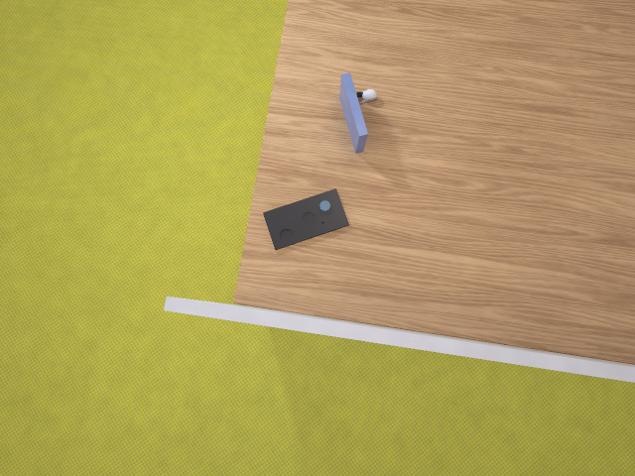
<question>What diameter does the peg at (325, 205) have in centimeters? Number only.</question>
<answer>2.5</answer>
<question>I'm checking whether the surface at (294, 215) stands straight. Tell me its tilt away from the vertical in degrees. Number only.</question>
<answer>90</answer>
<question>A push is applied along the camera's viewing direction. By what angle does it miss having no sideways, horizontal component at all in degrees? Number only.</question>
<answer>10</answer>
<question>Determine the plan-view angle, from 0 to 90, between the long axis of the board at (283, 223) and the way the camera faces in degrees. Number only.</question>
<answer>72</answer>
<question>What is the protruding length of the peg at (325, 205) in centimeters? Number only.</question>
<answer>1.0</answer>
